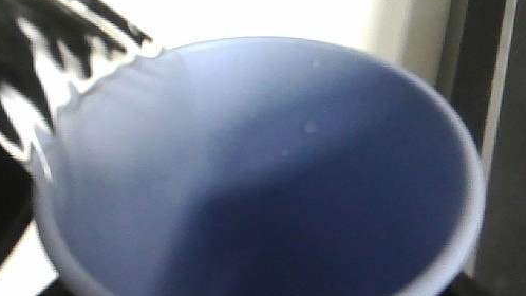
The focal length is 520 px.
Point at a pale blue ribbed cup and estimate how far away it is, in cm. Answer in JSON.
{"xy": [267, 227], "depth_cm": 14.5}
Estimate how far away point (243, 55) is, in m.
0.117
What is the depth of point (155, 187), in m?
0.122
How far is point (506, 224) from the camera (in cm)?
32.3
